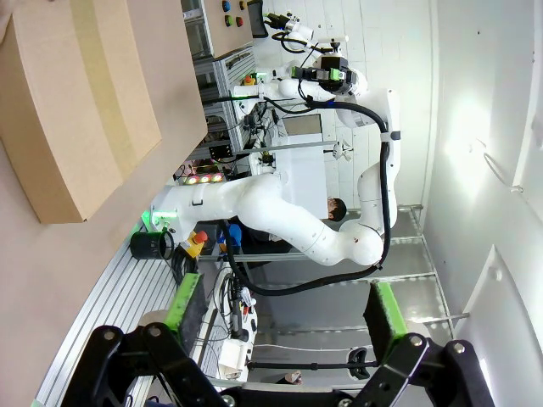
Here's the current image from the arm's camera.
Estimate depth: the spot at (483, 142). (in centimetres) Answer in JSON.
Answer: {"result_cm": 208.6}
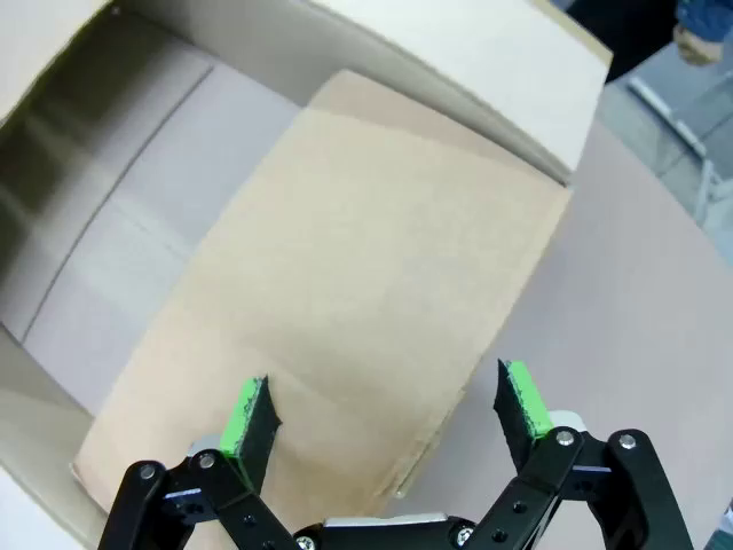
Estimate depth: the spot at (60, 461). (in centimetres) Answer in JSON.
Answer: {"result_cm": 14.7}
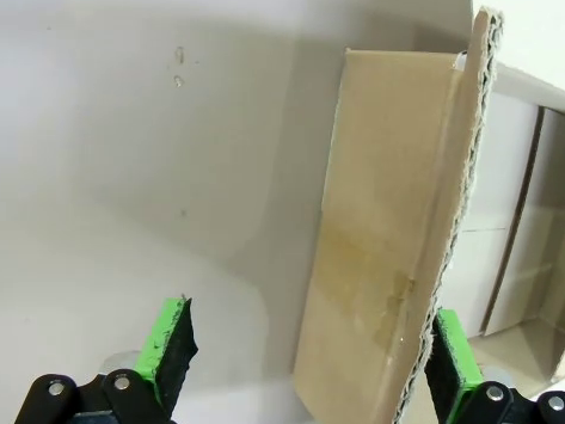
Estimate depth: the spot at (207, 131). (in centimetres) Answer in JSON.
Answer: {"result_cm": 24.5}
